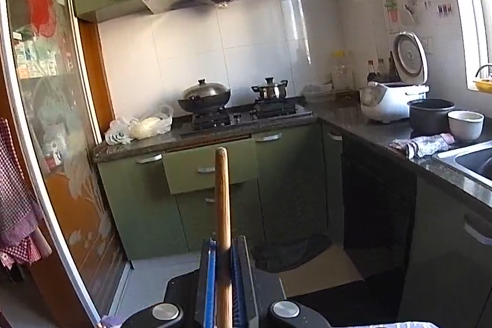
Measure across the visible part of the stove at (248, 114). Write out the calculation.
Real size ≈ 73.8 cm
Endpoints: (181, 127), (300, 105)
Size in pixels = √((300 − 181)² + (127 − 105)²) = 121 px
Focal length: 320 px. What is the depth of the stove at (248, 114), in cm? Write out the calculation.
Distance from the camera = focal length × real size / size in pixels = 320 × 73.8 / 121 = 195.2 cm
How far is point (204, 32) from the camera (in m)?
2.03
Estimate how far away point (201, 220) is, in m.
1.83
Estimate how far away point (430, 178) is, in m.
0.76
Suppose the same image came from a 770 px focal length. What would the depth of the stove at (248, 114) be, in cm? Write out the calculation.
Distance from the camera = focal length × real size / size in pixels = 770 × 73.8 / 121 = 469.6 cm
